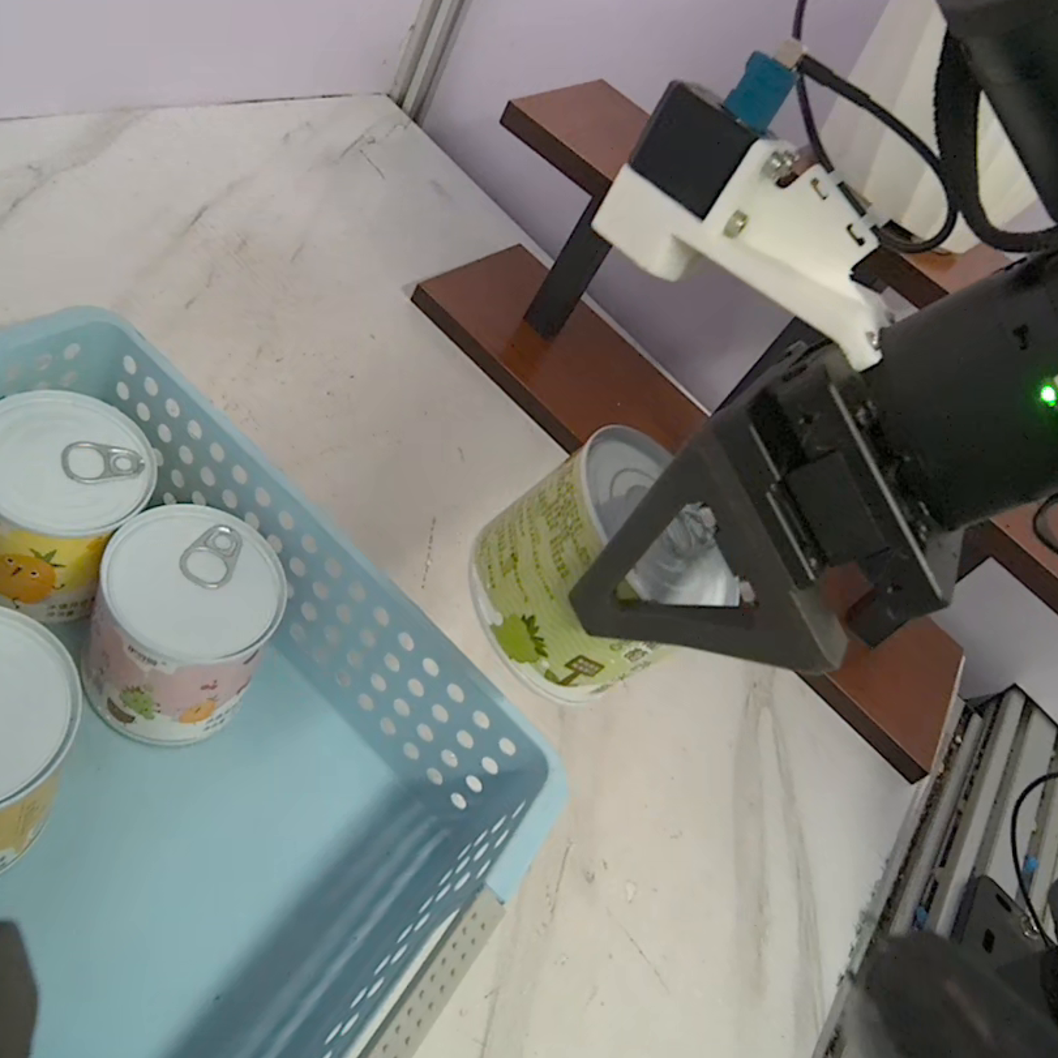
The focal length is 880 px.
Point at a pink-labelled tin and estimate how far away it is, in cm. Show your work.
Pixel: (191, 573)
Edge pixels: (99, 587), (258, 664)
Size in pixels = √((258 − 99)² + (664 − 587)²) = 177 px
Actual size ≈ 6.7 cm
Distance from the camera = focal length × actual size ÷ size in pixels = 880 × 6.7 ÷ 177 = 33.3 cm
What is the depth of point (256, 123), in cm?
73.0
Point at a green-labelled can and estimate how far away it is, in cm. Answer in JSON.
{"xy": [539, 545], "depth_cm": 29.9}
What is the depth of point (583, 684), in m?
0.32
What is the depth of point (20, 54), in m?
0.57
